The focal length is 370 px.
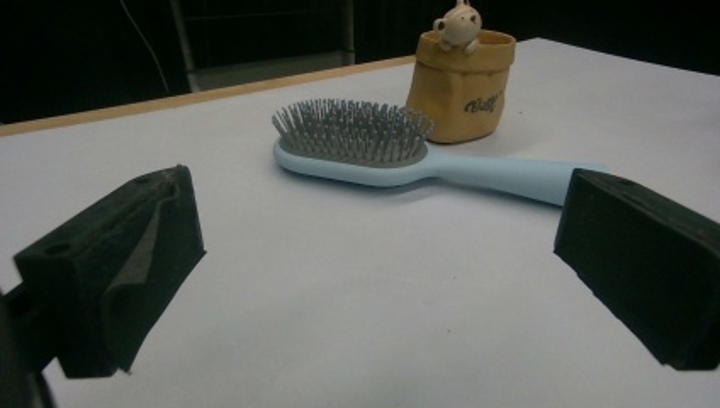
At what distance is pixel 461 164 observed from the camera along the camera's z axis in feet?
0.82

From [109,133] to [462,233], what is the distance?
1.036 ft

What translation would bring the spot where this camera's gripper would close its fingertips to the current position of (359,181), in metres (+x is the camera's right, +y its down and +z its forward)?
(-0.006, -0.011, 0.139)

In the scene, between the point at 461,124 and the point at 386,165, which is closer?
the point at 386,165

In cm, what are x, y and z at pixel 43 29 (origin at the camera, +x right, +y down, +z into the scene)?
(-104.7, -57.6, 120.8)

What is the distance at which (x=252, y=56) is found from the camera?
5.294ft

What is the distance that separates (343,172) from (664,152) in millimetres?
269

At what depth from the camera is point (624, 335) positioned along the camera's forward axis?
0.16 m

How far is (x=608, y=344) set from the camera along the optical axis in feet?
0.52

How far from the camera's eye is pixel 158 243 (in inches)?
2.83

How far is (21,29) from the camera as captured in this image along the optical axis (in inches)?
47.18

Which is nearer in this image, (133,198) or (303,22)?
(133,198)

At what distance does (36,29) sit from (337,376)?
1.63 meters

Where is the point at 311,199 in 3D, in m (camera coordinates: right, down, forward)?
(-0.033, -0.003, 0.244)

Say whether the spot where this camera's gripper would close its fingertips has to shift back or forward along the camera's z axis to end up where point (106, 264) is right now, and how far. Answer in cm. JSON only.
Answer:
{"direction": "back", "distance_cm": 4.9}

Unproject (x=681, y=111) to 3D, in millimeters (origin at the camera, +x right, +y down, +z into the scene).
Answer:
(328, -95, 374)

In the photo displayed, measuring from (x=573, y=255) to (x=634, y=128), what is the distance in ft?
1.11

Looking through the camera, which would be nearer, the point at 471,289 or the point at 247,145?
the point at 471,289

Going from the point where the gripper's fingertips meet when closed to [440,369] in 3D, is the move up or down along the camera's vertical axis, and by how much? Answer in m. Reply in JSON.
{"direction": "down", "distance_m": 0.071}

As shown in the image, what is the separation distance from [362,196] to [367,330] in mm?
106

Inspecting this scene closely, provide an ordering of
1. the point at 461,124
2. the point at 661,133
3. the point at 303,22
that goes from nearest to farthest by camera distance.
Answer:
the point at 461,124
the point at 661,133
the point at 303,22

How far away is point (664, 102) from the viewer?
39.4 centimetres

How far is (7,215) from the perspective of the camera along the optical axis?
8.97 inches

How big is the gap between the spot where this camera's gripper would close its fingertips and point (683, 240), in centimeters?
6.9

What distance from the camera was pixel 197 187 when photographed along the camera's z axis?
0.837 feet

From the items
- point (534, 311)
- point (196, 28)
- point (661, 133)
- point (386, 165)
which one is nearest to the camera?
point (534, 311)
